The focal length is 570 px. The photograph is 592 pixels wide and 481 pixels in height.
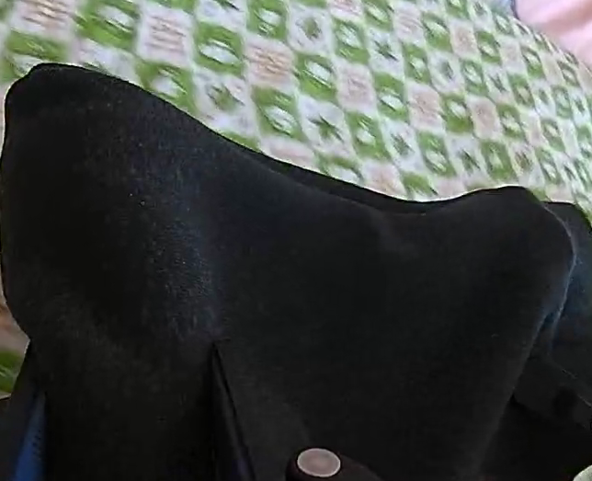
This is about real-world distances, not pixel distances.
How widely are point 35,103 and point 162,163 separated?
0.123 feet

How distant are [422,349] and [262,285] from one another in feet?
0.188

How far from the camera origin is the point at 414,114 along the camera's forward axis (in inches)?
18.71

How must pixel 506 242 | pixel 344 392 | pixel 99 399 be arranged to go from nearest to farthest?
pixel 99 399, pixel 344 392, pixel 506 242

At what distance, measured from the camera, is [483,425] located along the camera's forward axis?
6.47 inches

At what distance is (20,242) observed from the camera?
0.381 feet

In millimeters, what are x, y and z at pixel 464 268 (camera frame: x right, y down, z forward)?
(60, 10, 192)

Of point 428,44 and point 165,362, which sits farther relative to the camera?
point 428,44

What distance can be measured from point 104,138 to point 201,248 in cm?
3.4

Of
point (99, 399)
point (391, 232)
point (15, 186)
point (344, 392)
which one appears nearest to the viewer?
point (99, 399)

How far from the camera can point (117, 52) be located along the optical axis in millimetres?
316

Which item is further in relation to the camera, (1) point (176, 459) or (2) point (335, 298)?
(2) point (335, 298)

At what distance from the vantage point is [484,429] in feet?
0.539

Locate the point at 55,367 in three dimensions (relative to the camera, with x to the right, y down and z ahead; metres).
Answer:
(-0.046, 0.026, 0.102)

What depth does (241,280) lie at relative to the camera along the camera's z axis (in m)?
0.143

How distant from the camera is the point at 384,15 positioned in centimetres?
50.2

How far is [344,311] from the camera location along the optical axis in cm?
16.4

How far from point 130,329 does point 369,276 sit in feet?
0.280

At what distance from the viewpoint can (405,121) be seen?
1.520ft

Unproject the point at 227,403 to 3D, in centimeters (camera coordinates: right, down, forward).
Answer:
(-1.2, 3.0, 10.3)

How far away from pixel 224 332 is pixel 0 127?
19.3 cm

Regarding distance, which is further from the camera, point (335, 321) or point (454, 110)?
point (454, 110)

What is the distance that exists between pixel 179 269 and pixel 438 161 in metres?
0.380
